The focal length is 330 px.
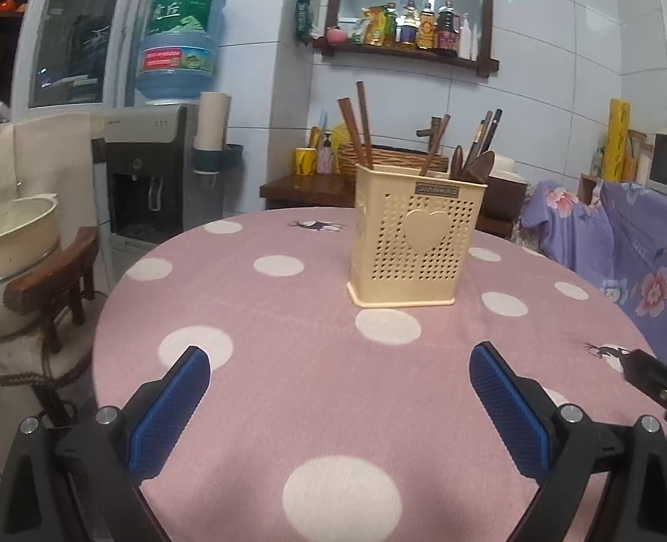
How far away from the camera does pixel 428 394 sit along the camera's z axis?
0.815 ft

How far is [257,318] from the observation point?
32.7 cm

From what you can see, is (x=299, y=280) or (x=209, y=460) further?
(x=299, y=280)

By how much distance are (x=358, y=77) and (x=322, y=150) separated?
1.214ft

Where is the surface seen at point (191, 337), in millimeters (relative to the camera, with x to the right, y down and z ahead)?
(-135, 64, 285)

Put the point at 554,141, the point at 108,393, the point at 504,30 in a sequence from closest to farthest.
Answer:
the point at 108,393, the point at 504,30, the point at 554,141

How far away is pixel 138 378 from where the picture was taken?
0.223 m

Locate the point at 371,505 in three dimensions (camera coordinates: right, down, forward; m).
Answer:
(0.022, 0.140, 0.156)

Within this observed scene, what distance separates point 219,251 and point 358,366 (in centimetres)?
30.1

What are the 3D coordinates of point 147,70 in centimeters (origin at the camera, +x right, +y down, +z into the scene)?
(-54.6, -57.2, 69.6)

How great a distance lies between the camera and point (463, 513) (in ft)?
0.480

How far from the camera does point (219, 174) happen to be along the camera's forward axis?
1.031m

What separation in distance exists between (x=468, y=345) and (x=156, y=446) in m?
0.307

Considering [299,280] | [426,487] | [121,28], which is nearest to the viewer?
[426,487]

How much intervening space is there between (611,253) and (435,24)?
1.077m

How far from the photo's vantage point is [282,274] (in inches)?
16.83

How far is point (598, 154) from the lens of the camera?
1.011m

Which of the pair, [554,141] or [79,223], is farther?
[554,141]

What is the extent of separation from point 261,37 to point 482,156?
908 mm

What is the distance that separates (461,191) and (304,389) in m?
0.251

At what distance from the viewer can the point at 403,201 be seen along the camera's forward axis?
31.7 cm

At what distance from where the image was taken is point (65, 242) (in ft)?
2.391

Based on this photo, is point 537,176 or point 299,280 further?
point 537,176
